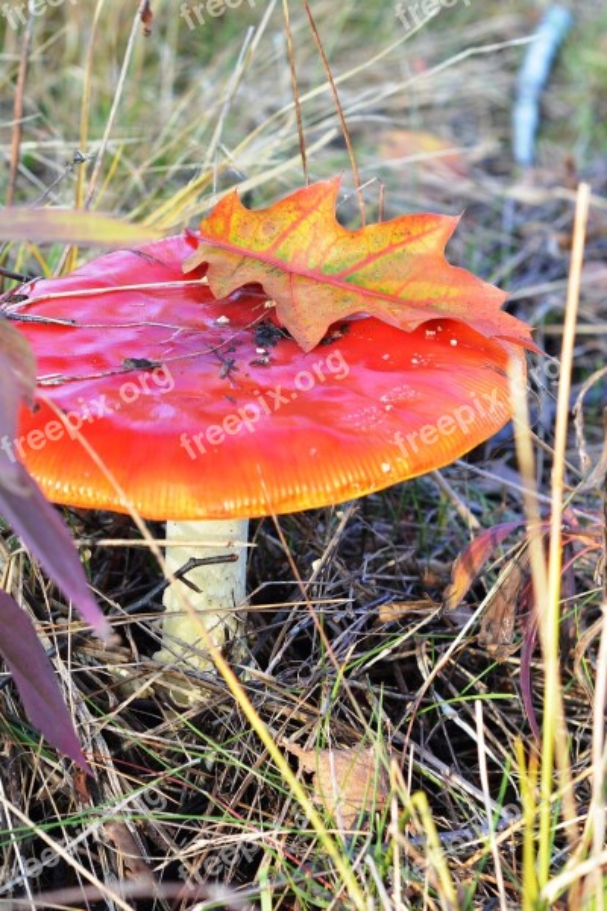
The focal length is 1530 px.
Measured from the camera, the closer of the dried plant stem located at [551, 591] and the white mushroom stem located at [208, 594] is the dried plant stem.
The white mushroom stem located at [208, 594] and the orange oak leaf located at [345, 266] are 123 millimetres apart.
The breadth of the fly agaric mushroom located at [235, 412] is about 138 millimetres.
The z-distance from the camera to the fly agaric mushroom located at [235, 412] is 430 millimetres.
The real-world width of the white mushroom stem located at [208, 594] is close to 26 millimetres.
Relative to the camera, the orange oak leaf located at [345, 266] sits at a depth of 494 millimetres.
